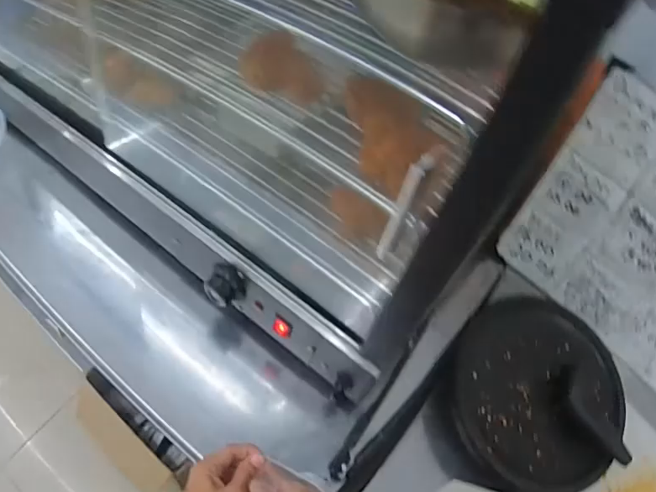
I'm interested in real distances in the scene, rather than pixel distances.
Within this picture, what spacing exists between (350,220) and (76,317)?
0.70 meters

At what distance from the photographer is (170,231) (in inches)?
26.60

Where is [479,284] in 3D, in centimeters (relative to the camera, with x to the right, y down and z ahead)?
(25.0, 5.9, 83.0)

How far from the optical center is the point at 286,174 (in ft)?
2.03

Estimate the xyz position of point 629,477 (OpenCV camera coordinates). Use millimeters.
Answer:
(484, 335, 647)

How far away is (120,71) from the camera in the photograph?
659 mm

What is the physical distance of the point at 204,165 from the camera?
0.63 metres

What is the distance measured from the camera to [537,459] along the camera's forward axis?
1.989 feet

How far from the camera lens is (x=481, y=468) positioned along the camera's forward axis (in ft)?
1.96

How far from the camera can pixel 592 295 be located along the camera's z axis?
768 millimetres

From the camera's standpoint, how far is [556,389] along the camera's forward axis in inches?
26.42

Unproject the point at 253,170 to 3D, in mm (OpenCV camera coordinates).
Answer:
(-90, -94, 629)

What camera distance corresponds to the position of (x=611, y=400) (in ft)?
2.19
